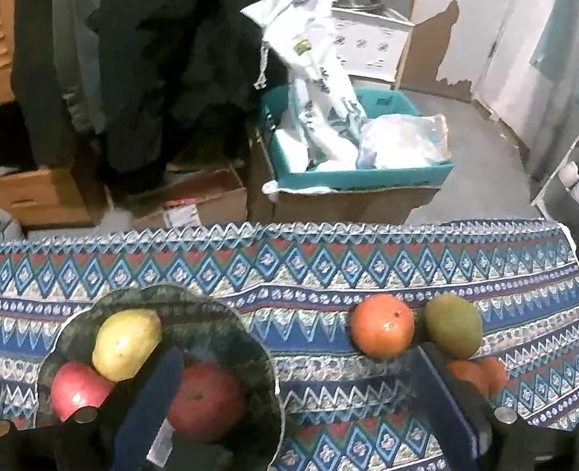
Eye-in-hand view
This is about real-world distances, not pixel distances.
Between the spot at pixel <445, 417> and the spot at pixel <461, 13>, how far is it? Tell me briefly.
Around 187.8 cm, point to point.

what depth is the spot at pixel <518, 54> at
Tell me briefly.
Maybe 129.6 cm.

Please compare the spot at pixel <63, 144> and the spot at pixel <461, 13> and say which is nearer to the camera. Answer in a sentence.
The spot at pixel <63, 144> is closest.

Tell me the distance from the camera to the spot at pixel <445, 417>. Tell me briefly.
About 7.6 cm.

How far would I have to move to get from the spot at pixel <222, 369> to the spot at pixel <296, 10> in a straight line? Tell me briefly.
Best guess: 53.5 cm.

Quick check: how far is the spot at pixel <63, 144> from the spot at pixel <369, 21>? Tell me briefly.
Roughly 67.8 cm in a straight line.

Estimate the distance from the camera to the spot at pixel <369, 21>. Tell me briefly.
Approximately 61.9 cm.

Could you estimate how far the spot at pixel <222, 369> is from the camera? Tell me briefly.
Depth: 27.5 cm.

